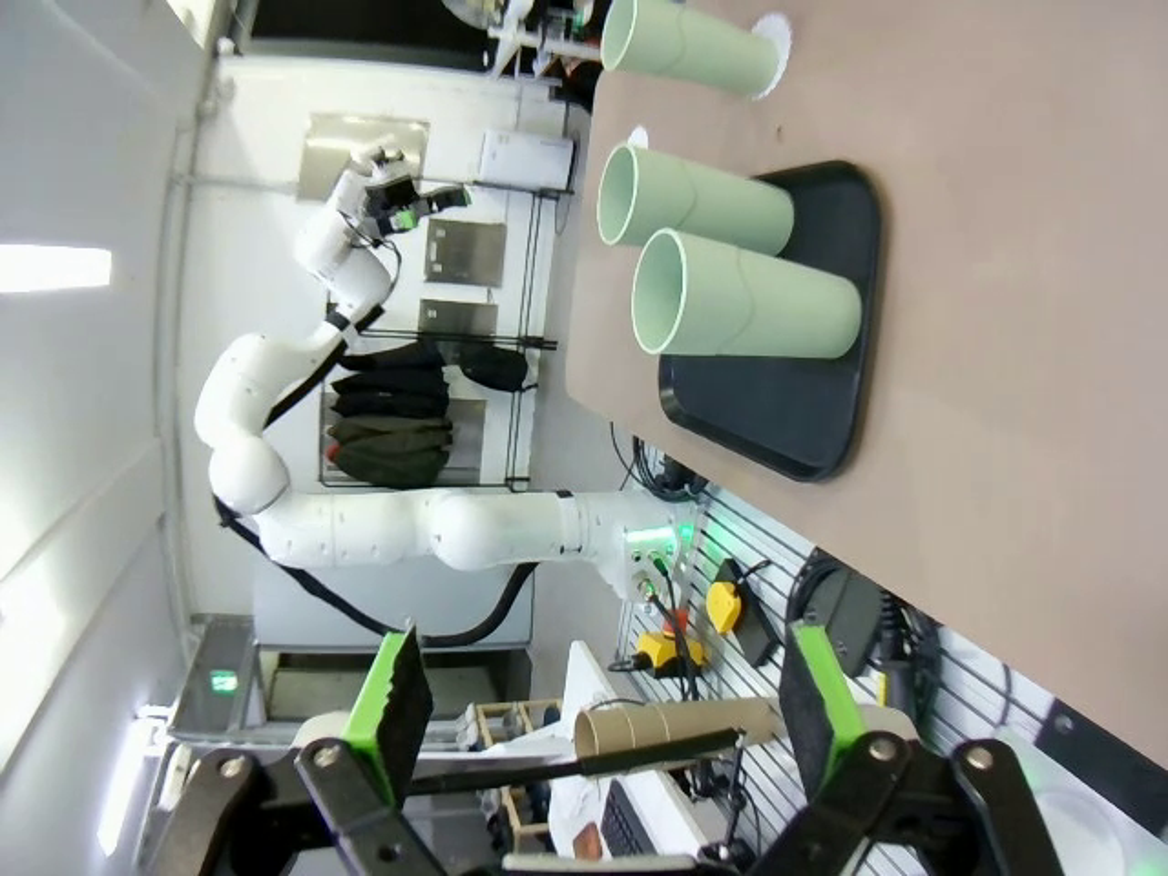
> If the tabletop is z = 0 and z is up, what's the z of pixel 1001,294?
0 mm.
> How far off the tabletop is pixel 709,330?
136 mm.
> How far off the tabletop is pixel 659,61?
126 mm.
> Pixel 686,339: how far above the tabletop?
150 mm.
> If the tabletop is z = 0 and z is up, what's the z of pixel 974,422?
0 mm.
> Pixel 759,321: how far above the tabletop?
98 mm.
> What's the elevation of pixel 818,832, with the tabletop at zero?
291 mm.
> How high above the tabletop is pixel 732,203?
70 mm.
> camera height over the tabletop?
348 mm.
